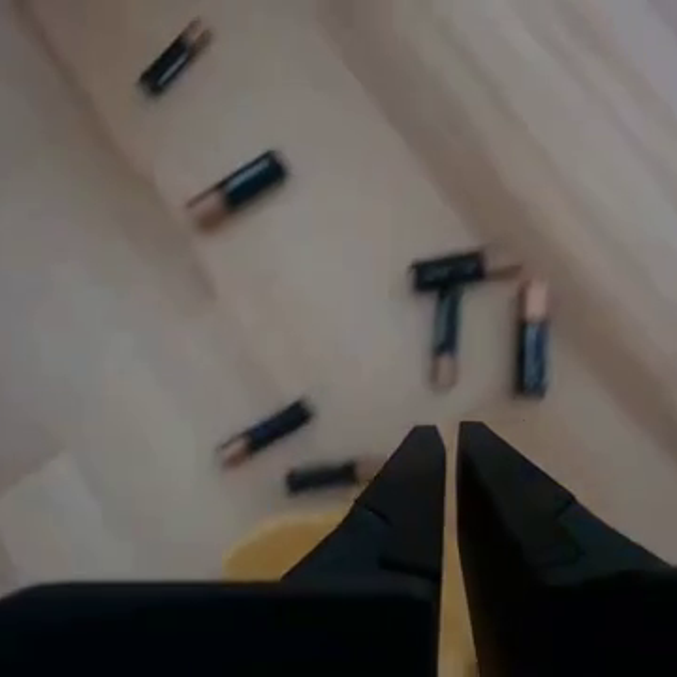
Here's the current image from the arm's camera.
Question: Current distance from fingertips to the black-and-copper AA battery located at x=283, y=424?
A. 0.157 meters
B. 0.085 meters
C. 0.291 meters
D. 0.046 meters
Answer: A.

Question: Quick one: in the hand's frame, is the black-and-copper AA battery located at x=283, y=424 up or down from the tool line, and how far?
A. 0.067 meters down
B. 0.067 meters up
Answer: A.

